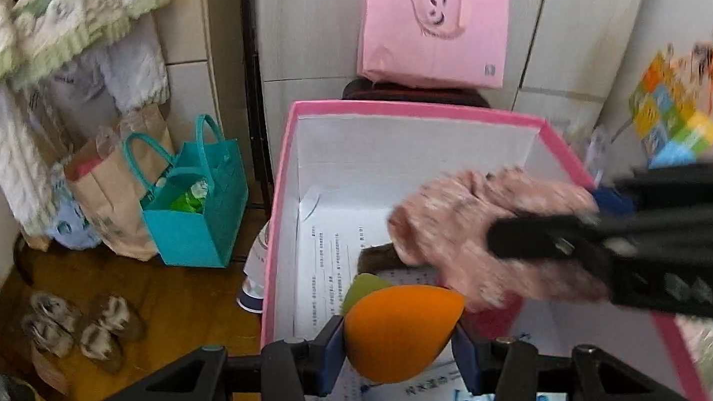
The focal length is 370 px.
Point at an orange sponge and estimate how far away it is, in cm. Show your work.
Position in the image: (398, 329)
Endpoints: (344, 334), (450, 334)
Apparent span = 450 - 344 = 106 px
Real span ≈ 3.8 cm
Depth = focal length · real span / apparent span = 370 · 3.8 / 106 = 13.3 cm
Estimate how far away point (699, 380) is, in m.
0.134
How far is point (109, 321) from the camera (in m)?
0.816
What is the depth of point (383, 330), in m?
0.127
